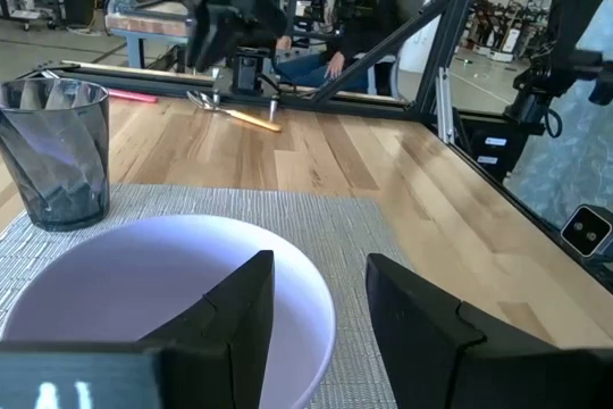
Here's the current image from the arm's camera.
1. In the gripper frame, how far must I translate up or down so I'm aligned with the bowl located at (x=136, y=274)? A rough figure will do.
down by 63 millimeters
2. Is the bowl located at (x=136, y=274) on the left or right of the gripper as seen in the photo?
left
3. how far in front of the tool tip is the bowl located at (x=136, y=274), along the approach
A rough figure will do.
106 millimeters
